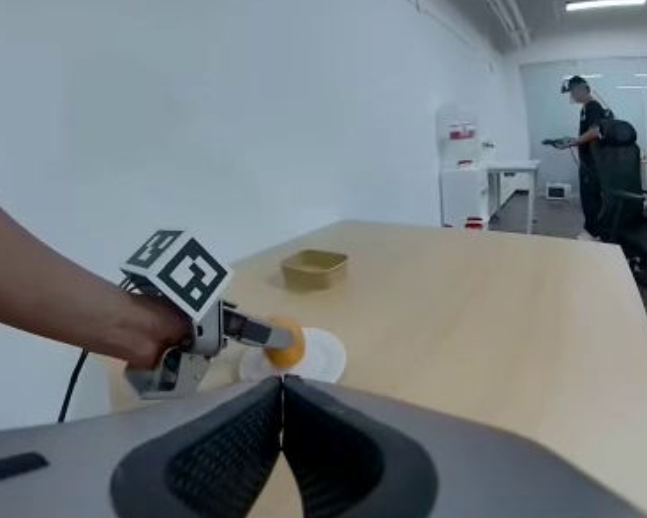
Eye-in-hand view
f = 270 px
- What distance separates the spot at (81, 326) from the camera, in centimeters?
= 15.3
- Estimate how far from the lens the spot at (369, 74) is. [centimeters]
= 116.6
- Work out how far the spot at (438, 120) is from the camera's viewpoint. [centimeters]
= 169.8
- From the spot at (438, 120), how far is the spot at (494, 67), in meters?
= 2.545
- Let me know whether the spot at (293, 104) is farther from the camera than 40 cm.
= yes
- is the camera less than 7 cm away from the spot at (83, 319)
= no
